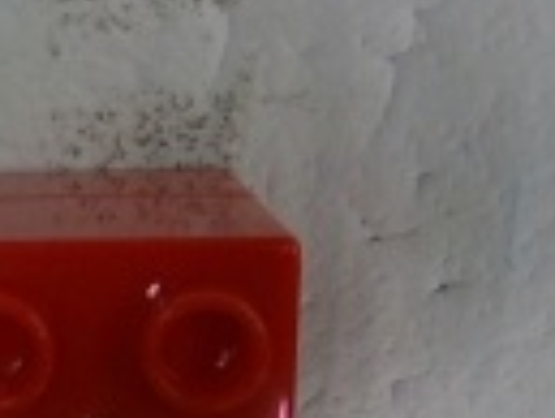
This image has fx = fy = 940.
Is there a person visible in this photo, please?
No, there is no person visible in the photo.
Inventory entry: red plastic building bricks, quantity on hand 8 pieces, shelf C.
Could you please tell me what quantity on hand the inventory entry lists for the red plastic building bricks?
The inventory entry lists 8 pieces on hand.
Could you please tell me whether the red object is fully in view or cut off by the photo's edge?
Cut off by the edge
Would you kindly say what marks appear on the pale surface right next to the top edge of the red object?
A cluster of small dark specks is next to the top edge of the red object.
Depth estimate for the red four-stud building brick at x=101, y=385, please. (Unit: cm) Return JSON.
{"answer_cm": 7.3}
